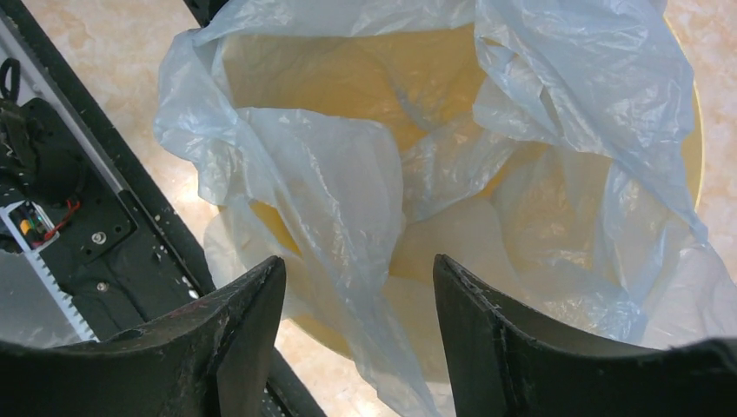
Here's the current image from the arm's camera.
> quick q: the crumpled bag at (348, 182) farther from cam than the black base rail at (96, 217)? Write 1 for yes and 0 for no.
0
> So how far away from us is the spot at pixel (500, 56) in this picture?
The depth is 15.3 centimetres.
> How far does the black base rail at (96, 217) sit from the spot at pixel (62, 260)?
Roughly 6.0 centimetres.
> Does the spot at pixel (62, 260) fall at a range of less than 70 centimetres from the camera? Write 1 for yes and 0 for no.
1
